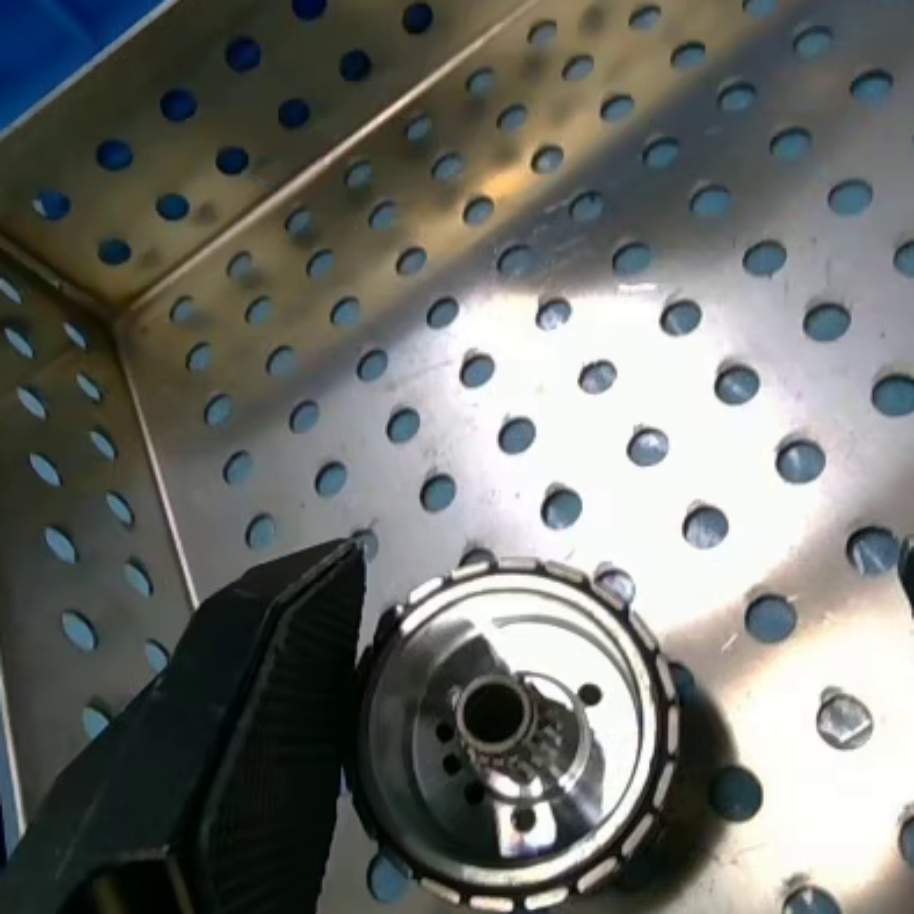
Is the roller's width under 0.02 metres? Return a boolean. false
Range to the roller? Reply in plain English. From where the picture was taken, the roller is about 0.091 metres away.
